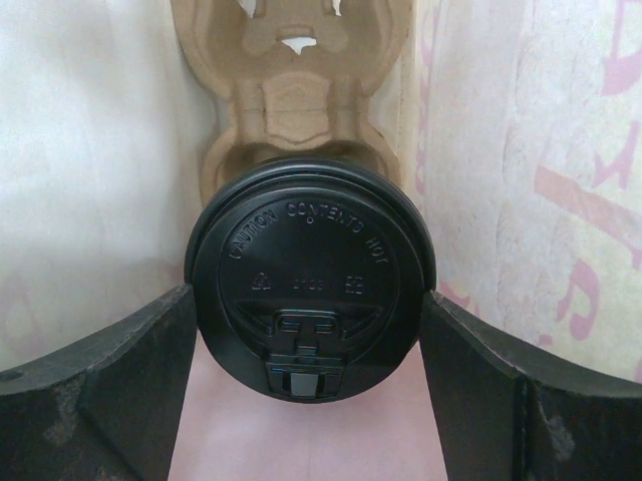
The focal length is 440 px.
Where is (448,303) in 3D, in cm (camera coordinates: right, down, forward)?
(3.8, 1.8, 12.7)

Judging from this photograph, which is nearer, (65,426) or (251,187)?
(65,426)

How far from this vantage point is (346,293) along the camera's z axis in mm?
140

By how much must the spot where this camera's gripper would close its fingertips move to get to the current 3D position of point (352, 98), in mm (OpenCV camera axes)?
(19, -83, 45)

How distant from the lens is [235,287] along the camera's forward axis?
14.1 centimetres

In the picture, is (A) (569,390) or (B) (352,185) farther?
(B) (352,185)

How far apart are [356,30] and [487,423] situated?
16.6cm

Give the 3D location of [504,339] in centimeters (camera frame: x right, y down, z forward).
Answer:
(4.1, 2.2, 9.8)

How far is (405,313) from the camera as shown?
0.460ft

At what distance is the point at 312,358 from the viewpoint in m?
0.145

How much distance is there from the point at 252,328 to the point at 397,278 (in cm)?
5.0

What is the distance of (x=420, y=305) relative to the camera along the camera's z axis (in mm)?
140

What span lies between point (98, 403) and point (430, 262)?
10.1 centimetres

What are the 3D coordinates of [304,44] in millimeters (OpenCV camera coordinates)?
(-7, -87, 192)

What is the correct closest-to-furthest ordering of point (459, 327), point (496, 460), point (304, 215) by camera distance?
point (496, 460)
point (459, 327)
point (304, 215)

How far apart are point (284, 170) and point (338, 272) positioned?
0.119ft

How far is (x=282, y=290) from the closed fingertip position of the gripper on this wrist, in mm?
12

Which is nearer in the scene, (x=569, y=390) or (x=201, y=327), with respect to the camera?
(x=569, y=390)

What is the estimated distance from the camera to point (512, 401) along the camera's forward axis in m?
0.078

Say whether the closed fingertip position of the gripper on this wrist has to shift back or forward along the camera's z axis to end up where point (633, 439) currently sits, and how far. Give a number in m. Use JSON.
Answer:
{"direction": "back", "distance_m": 0.097}

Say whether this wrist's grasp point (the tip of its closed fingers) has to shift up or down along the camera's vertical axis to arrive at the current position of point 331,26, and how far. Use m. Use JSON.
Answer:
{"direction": "up", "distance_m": 0.114}

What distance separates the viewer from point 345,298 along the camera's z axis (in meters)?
0.140

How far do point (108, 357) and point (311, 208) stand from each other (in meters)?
0.071

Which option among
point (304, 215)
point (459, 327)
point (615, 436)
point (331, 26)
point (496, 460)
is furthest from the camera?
point (331, 26)

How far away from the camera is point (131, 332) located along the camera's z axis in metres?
0.100

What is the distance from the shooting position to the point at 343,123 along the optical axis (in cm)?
19.7

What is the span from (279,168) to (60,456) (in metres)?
0.094
